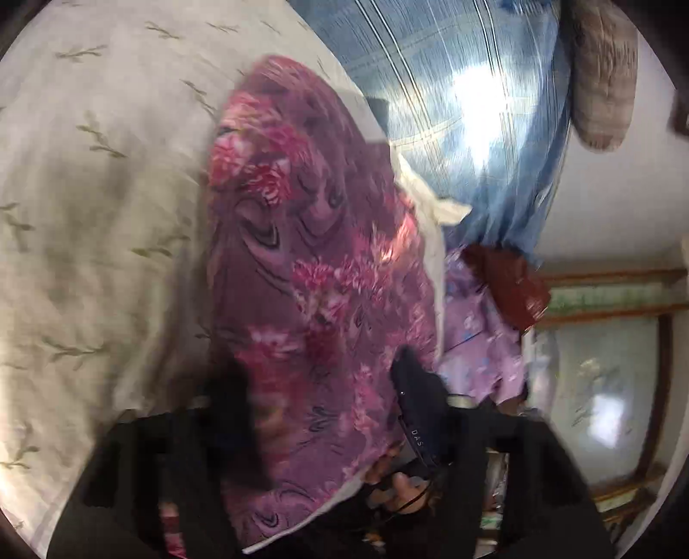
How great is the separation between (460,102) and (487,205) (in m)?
0.293

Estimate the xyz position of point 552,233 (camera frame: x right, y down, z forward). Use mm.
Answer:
(1236, -288, 1102)

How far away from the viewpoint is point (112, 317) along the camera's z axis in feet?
0.247

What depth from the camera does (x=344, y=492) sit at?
0.867 ft

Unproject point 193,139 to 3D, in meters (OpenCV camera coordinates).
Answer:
(-0.068, -0.071, 0.103)

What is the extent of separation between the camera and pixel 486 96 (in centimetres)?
25.0

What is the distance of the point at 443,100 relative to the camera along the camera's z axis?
26.0 cm

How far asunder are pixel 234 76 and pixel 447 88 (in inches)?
10.52

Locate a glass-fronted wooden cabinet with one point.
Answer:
(603,387)

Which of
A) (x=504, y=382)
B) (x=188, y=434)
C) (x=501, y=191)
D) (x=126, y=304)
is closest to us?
(x=188, y=434)

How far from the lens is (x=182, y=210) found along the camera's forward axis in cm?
10.2

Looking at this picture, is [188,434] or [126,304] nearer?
[188,434]

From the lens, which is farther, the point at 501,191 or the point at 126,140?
the point at 501,191

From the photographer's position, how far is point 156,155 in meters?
0.088

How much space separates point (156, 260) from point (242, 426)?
0.074 m

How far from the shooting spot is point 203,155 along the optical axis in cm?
10.7

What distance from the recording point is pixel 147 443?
0.176 feet

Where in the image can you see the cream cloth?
(95, 215)

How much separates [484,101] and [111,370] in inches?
17.73
